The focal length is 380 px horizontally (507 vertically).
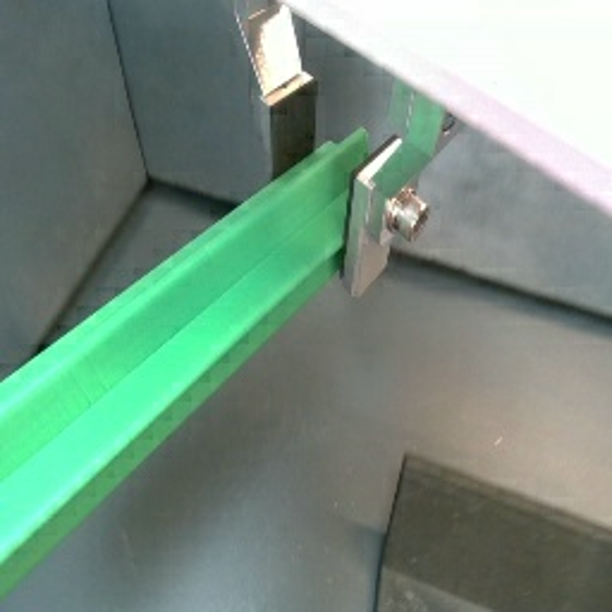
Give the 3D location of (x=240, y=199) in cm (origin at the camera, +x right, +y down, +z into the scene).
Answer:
(-4.3, -6.0, 27.3)

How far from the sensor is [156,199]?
11.26 inches

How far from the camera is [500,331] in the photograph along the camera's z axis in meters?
0.238

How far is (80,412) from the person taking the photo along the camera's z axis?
0.105 m

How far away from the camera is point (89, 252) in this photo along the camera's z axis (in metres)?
0.243

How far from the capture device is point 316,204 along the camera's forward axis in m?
0.143

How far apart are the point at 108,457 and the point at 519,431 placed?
20.5cm

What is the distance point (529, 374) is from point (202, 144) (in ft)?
0.812

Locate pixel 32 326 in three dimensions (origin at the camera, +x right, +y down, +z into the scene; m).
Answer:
(-0.153, 0.008, 0.213)

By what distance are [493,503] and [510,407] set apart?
75 millimetres

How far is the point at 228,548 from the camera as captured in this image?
17.4cm

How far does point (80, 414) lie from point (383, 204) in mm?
103

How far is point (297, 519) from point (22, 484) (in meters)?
0.119

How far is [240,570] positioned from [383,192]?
139 millimetres

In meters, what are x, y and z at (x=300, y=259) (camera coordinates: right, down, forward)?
(0.000, -0.013, 0.134)

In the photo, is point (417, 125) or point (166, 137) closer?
point (417, 125)

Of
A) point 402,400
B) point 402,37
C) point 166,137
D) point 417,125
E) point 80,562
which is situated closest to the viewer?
point 402,37

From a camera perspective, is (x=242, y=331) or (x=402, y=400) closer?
(x=242, y=331)

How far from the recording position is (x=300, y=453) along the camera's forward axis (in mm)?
197

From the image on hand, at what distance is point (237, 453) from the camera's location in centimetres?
19.6

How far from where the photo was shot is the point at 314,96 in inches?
5.91

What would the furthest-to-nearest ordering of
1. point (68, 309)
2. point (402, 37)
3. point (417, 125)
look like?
point (68, 309) > point (417, 125) > point (402, 37)

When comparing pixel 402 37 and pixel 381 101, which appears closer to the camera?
pixel 402 37
